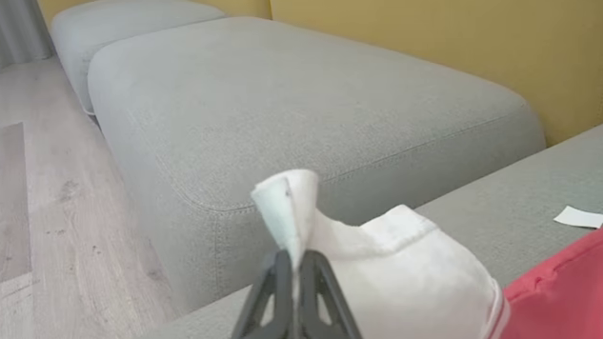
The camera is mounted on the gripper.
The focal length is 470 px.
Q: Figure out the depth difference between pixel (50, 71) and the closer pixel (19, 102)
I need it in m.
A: 0.468
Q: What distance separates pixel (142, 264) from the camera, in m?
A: 1.007
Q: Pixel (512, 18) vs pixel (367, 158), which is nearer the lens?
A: pixel (367, 158)
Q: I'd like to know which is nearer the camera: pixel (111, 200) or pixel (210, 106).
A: pixel (210, 106)
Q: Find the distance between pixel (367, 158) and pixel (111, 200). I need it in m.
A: 0.922
